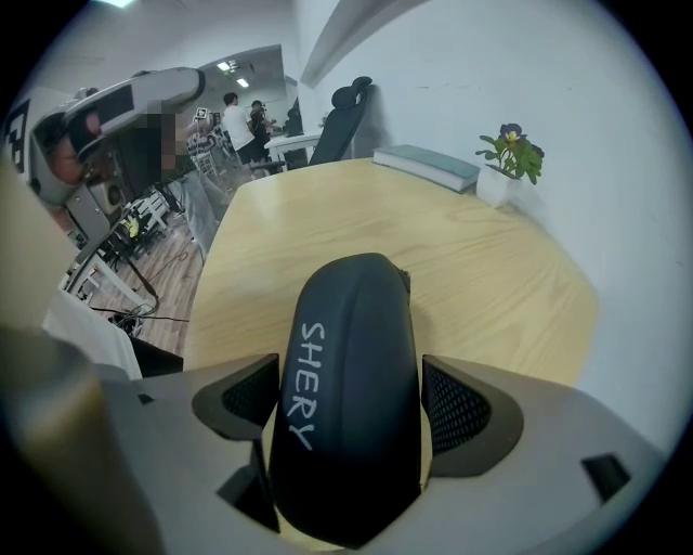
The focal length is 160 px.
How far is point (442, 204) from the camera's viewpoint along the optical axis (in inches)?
9.47

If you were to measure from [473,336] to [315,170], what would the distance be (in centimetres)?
44.6

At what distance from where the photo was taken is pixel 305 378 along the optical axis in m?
0.068

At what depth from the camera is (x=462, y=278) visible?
148mm

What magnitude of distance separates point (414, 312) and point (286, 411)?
0.115 metres

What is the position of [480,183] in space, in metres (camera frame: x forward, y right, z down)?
(0.241, 0.264, -0.181)

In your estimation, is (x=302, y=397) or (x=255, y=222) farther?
(x=255, y=222)

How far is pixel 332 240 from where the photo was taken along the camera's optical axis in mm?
192

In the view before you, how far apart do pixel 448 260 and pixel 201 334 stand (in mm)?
267

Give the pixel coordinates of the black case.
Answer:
(347, 326)

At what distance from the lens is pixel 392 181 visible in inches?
11.86

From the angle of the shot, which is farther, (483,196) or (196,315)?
(483,196)

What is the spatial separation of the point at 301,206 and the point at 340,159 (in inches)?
25.22

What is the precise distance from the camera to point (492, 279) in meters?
0.145

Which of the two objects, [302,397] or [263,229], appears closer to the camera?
[302,397]

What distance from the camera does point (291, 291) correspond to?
0.150m

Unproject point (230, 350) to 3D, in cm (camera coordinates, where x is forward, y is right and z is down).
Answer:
(11.4, -9.8, 6.3)

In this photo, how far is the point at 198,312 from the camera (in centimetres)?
13.7
